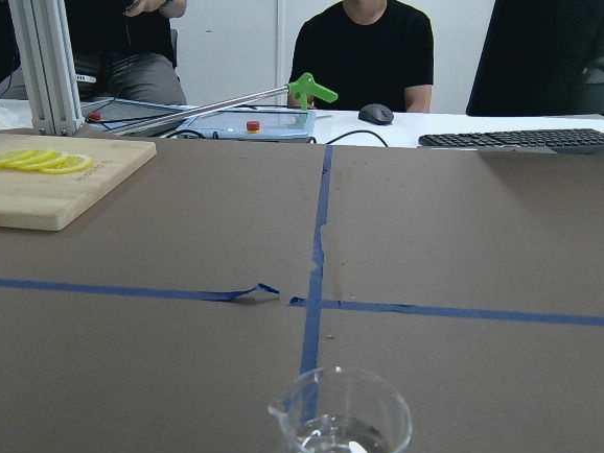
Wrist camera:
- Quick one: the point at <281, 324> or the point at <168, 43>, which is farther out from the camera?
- The point at <168, 43> is further away.
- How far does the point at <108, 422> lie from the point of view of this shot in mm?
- Estimated at 252 millimeters.
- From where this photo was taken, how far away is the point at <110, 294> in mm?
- The camera is 354 millimeters from the point at <110, 294>.
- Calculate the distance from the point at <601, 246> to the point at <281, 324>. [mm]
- roughly 311 millimeters
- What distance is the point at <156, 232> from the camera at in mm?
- 445 millimeters or so.
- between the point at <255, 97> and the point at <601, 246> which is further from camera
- The more distant is the point at <255, 97>.
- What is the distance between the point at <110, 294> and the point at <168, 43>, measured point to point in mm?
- Estimated: 1600 millimeters.
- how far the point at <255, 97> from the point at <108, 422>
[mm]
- It's about 989 millimeters.
